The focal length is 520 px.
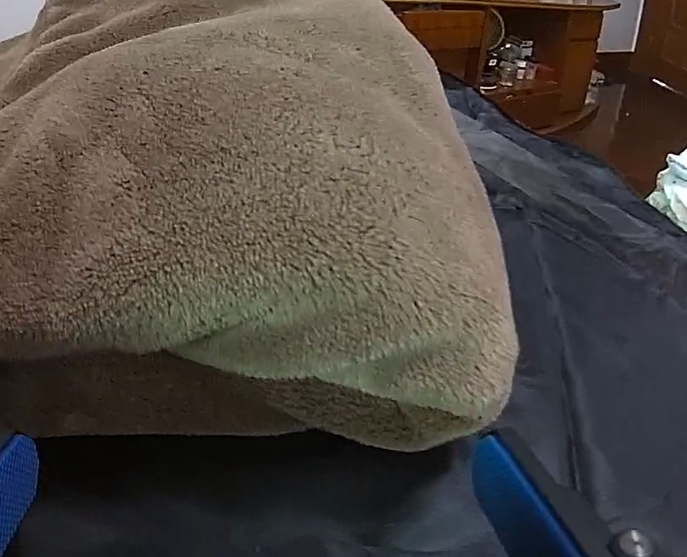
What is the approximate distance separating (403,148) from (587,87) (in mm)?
2475

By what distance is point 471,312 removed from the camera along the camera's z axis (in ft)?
0.424

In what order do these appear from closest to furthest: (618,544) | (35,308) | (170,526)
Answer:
(618,544) < (35,308) < (170,526)

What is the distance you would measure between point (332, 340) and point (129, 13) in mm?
203

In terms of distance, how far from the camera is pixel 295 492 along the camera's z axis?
0.157 metres

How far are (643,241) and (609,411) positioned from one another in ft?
0.429

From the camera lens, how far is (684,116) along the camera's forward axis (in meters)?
2.507

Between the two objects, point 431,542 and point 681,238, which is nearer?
point 431,542

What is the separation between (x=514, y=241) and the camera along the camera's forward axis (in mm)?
259

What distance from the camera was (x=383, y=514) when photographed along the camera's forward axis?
0.504 feet

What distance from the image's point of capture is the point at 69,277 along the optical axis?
4.51 inches

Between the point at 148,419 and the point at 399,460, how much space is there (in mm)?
84

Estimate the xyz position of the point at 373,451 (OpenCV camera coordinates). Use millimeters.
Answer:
(11, 58, 170)

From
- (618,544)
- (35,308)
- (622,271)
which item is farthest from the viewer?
(622,271)

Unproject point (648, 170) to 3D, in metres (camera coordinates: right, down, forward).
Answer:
(1.312, -0.450, 1.913)

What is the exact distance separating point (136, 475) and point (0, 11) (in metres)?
1.674

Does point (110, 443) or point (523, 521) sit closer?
point (523, 521)

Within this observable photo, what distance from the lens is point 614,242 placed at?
0.268 metres

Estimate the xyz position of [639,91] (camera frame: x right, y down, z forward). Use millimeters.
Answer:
(1893, -1139, 2730)

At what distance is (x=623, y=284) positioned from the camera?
0.243 m

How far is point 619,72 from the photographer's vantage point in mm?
2891

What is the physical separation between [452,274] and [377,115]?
2.15 inches

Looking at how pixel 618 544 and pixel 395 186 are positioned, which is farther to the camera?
pixel 395 186
